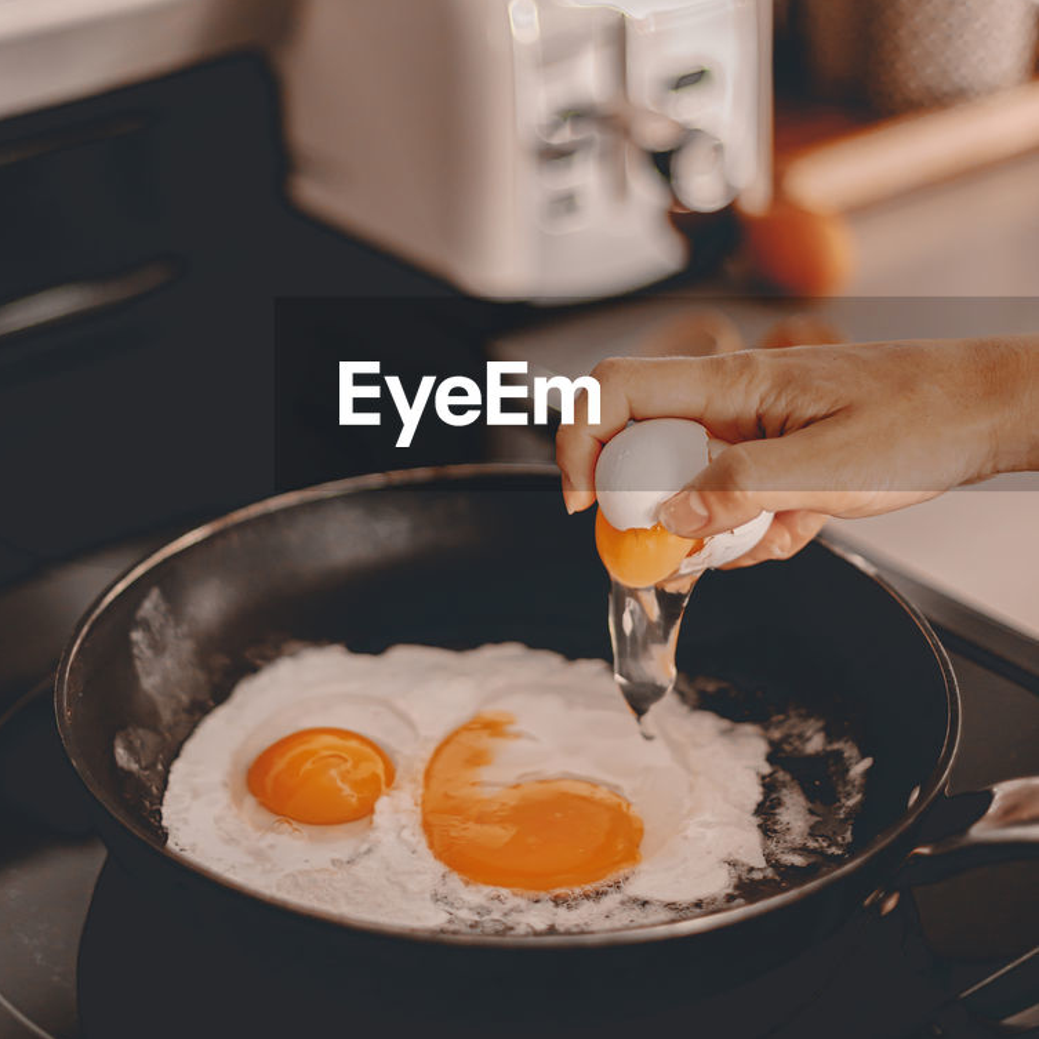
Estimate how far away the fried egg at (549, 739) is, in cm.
68.0
